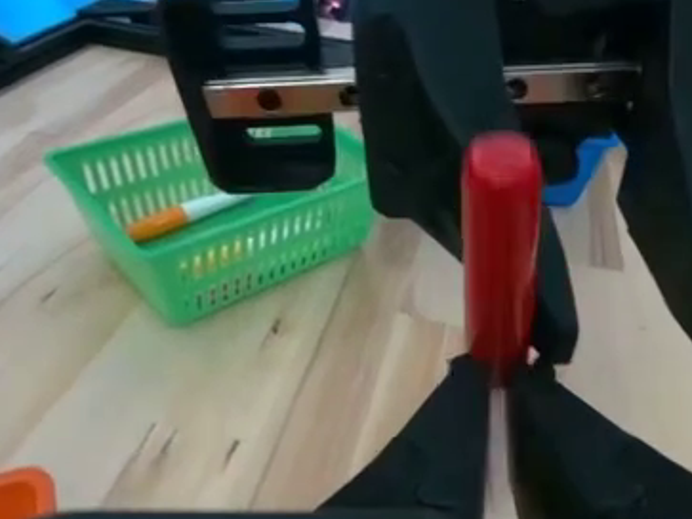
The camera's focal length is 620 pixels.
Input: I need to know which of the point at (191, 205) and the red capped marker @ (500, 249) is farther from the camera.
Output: the point at (191, 205)
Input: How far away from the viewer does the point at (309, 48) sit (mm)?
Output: Looks like 155 mm.
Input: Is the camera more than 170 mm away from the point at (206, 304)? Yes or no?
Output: Yes.
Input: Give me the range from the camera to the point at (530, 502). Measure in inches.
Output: It's roughly 3.3 in from the lens.
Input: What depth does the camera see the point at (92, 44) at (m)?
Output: 0.630 m, roughly.
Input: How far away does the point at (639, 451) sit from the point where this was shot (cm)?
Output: The depth is 6.6 cm.
